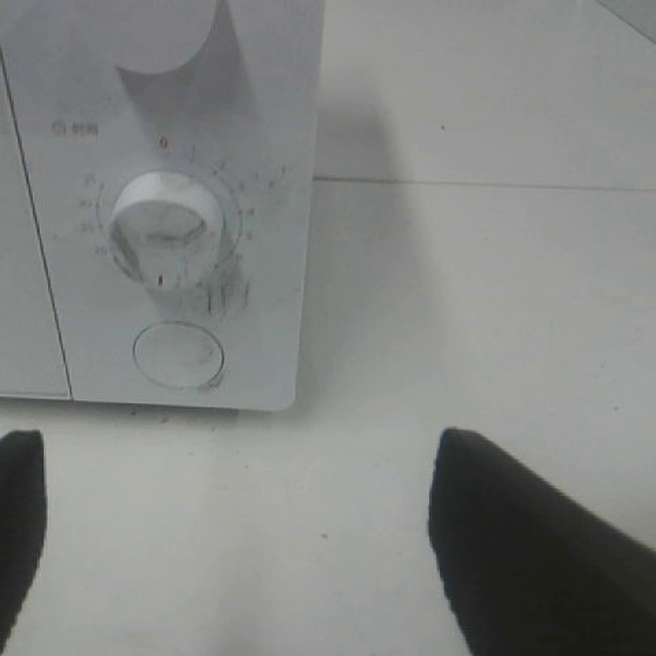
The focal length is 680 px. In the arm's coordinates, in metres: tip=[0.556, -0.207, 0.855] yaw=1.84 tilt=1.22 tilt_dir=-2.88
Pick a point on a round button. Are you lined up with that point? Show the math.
Round button: at (179, 353)
Going straight down, the gripper lands: below the picture
Gap right in the picture ≈ -0.019 m
Gap up in the picture ≈ 0.117 m
Picture right, in the arm's axes = (cos(yaw), sin(yaw)) = (cos(1.84), sin(1.84)) = (-0.266, 0.964)
Picture up, in the arm's axes = (-sin(yaw), cos(yaw)) = (-0.964, -0.266)
Move = gap right * picture right + gap up * picture up = -0.019 * (-0.266, 0.964) + 0.117 * (-0.964, -0.266) = (-0.108, -0.049) m
New position = tip + move = (0.556, -0.207) + (-0.108, -0.049) = (0.448, -0.256) m
Distance to move = sqrt((-0.108)^2 + (-0.049)^2) = 0.119 m
Lined up (within 0.02 m)? 0.119 >= 0.02, so no
